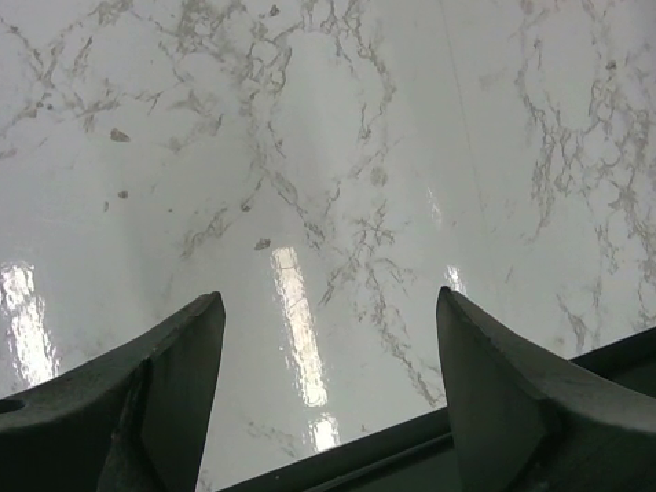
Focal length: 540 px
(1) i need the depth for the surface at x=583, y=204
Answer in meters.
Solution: 0.43
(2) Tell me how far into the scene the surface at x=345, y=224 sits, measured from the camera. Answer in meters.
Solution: 0.36
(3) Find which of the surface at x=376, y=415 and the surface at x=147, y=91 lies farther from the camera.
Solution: surface at x=376, y=415
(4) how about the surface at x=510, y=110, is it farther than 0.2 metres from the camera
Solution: yes
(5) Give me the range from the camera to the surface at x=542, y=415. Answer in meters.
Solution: 0.07
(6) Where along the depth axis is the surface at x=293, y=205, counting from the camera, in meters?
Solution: 0.34
